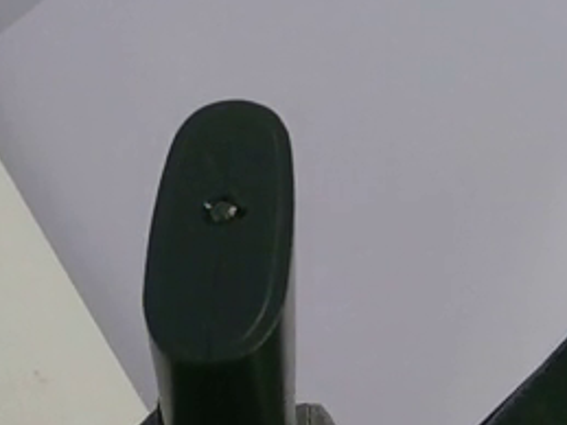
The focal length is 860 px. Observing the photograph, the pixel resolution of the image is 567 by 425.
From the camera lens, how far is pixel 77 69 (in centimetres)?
99.1

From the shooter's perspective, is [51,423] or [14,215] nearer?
[51,423]

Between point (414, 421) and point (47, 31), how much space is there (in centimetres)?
59.8

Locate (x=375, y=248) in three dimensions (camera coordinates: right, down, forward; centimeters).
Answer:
(9.4, 3.8, 88.6)

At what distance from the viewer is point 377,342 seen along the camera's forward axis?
869 mm

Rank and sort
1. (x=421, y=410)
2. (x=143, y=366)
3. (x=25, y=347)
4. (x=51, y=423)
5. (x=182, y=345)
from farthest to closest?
(x=143, y=366) → (x=421, y=410) → (x=25, y=347) → (x=51, y=423) → (x=182, y=345)

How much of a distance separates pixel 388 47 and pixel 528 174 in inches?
7.73

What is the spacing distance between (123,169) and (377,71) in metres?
0.29

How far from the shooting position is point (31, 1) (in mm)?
1005

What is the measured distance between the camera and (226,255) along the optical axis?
8.4 cm

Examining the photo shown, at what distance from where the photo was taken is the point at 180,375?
0.256 feet

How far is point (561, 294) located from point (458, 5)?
1.030 feet

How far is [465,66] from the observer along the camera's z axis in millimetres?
903

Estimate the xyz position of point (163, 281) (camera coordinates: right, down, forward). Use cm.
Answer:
(-1.2, 0.7, 8.2)

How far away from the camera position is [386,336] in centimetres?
86.8

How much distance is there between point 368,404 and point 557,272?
0.23m

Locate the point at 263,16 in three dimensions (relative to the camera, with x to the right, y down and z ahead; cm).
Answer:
(-2.1, -20.8, 95.6)

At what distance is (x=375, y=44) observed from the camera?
92.5 cm

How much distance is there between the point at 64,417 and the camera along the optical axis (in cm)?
70.0

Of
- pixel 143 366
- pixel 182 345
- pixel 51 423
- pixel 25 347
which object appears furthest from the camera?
pixel 143 366

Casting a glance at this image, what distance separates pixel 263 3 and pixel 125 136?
0.21 metres

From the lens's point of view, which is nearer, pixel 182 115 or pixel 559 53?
pixel 559 53

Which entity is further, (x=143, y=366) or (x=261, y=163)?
(x=143, y=366)
